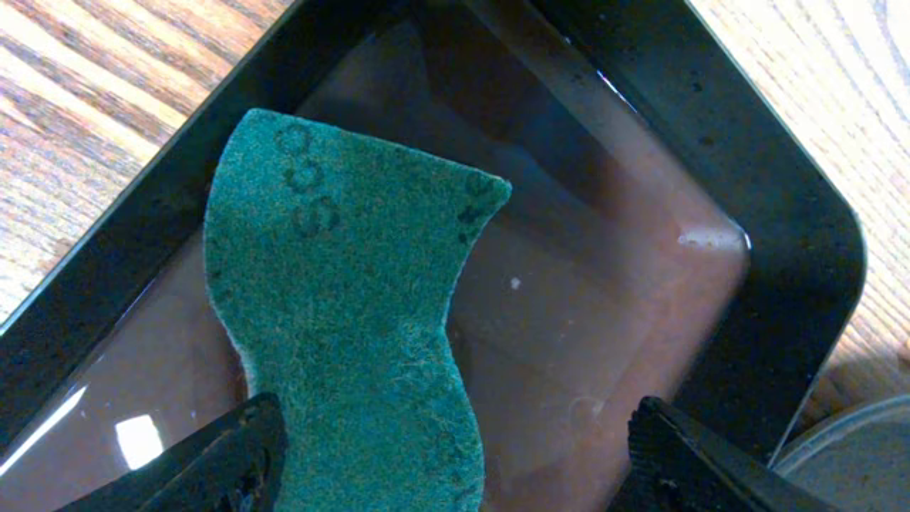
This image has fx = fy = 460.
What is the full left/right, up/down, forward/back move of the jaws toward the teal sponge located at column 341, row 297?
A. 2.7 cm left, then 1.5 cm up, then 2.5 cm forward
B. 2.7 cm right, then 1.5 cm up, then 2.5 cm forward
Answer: A
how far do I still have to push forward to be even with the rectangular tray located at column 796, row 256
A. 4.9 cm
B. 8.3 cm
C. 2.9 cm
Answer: B
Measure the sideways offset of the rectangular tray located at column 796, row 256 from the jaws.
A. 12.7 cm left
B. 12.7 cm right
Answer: B
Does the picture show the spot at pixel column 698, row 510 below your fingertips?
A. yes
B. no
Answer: A
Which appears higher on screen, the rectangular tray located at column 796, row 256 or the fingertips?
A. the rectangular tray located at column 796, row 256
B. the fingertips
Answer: A
